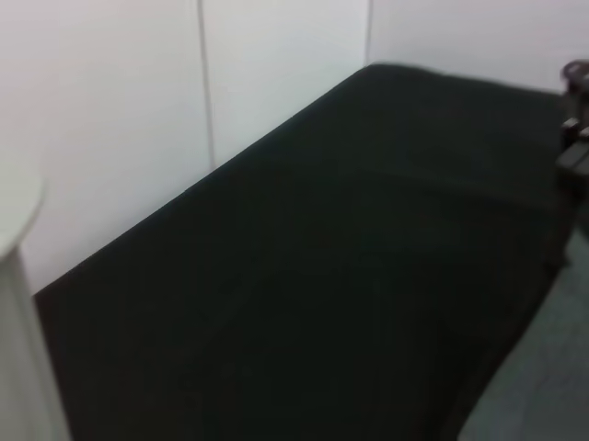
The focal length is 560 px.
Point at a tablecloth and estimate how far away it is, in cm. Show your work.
Location: (322, 258)
Endpoints: (100, 250), (564, 250)
Apparent span = 564 - 100 = 464 px
Real span: about 36.3 cm
Distance = focal length * real span / apparent span = 560 * 36.3 / 464 = 43.8 cm
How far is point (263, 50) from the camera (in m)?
0.57
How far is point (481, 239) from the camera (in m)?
0.46
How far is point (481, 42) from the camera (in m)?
0.74
